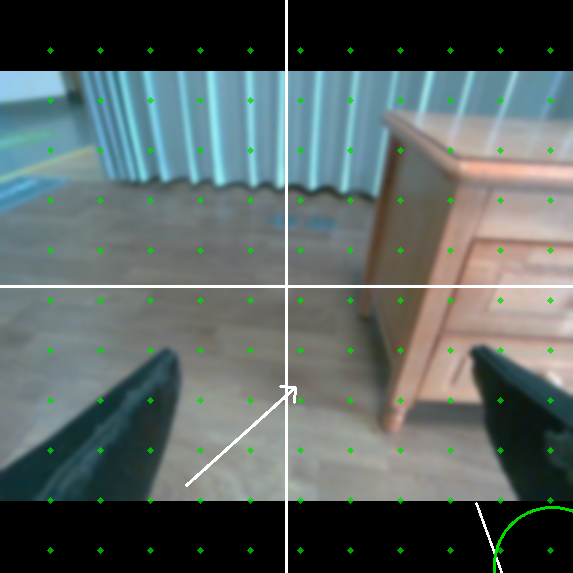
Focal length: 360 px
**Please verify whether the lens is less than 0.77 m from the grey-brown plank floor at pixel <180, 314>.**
no

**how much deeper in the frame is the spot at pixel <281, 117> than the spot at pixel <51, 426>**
0.98 m

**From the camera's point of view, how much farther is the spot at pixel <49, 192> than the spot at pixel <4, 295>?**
0.76 m

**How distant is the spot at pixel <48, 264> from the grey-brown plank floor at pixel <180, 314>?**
0.57 m

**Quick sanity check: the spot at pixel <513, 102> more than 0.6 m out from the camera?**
yes

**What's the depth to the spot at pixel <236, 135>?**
1.75 m

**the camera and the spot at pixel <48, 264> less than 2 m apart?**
yes

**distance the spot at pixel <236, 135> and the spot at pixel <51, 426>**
1.50 m

